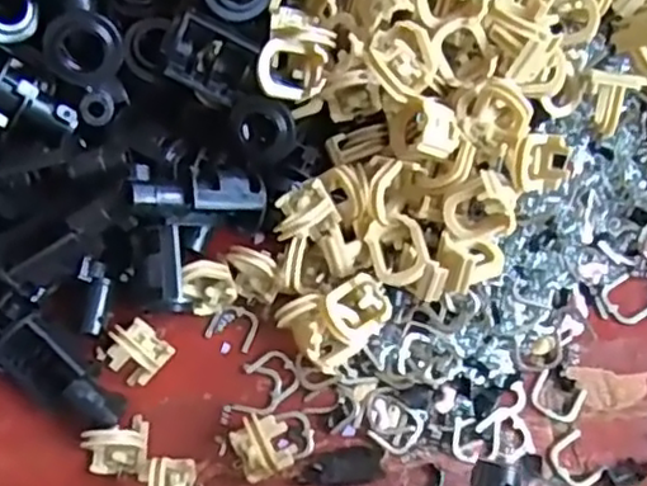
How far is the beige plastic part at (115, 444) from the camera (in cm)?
28.9
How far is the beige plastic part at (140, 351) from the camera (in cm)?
30.3
